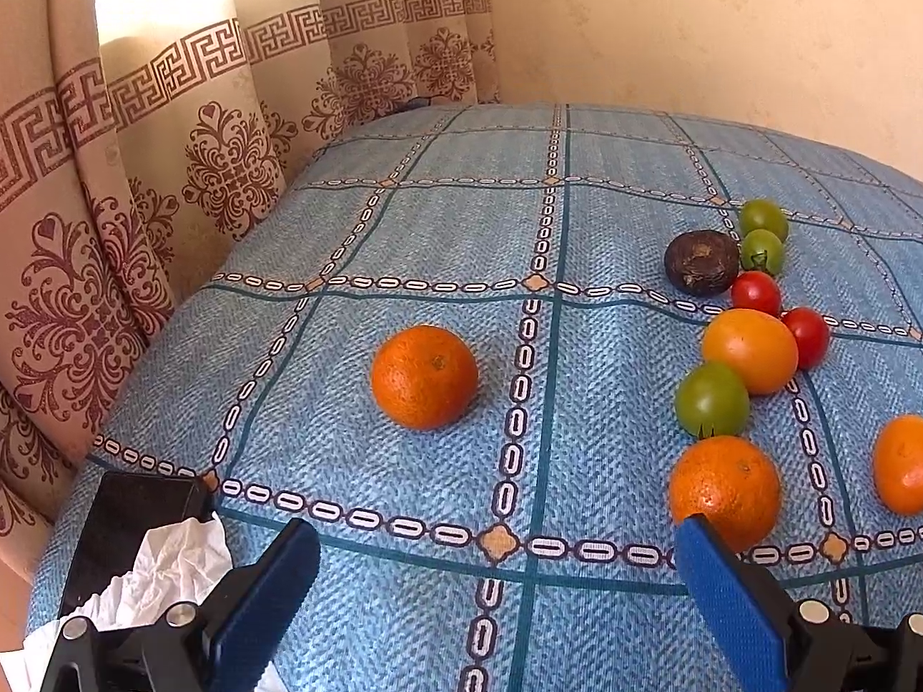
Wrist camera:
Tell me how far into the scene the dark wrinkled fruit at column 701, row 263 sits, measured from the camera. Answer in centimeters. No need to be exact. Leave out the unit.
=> 20
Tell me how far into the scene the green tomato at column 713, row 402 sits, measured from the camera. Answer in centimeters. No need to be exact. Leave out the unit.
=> 15
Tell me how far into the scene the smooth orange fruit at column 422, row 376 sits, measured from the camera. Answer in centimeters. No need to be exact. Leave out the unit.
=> 15
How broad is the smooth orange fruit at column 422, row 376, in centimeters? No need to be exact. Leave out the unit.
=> 4
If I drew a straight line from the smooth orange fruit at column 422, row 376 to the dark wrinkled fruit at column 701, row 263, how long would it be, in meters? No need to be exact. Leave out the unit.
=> 0.15
